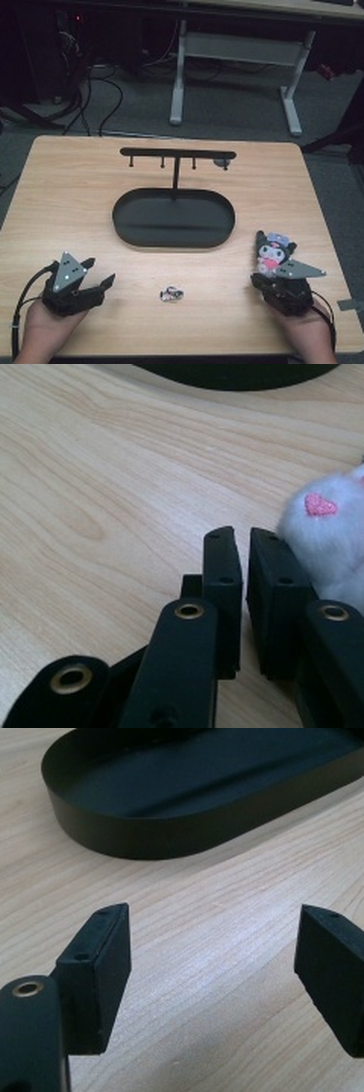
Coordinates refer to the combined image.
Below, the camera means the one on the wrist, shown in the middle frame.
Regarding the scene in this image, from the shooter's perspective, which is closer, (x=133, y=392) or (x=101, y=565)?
(x=101, y=565)

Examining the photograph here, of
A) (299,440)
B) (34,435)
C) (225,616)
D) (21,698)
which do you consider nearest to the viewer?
(21,698)

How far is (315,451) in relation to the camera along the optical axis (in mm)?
152

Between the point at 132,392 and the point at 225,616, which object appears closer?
the point at 225,616

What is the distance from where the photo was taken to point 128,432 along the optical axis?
6.75 inches

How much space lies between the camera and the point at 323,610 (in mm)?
69

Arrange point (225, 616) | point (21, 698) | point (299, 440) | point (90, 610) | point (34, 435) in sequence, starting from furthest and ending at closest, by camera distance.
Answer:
point (34, 435), point (299, 440), point (90, 610), point (225, 616), point (21, 698)

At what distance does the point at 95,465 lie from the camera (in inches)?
6.38

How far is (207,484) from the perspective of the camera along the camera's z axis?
149 millimetres

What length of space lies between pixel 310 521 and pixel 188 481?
70 millimetres

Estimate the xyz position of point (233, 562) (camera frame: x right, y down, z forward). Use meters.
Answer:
(0.013, 0.004, 0.084)

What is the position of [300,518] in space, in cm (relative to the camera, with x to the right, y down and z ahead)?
(3.1, -0.7, 8.8)

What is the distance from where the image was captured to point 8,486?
16.1cm

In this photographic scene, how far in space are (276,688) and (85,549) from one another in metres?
0.09

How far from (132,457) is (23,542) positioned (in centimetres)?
5.9

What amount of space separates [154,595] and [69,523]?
50mm

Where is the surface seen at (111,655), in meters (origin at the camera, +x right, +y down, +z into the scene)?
(-0.023, 0.036, 0.116)

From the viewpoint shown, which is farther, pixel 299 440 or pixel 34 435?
pixel 34 435

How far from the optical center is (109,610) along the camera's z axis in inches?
4.91

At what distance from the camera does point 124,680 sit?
6.6cm

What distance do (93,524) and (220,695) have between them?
0.268 feet

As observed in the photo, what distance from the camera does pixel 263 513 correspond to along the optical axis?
138 millimetres

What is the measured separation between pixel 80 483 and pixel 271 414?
0.10 m
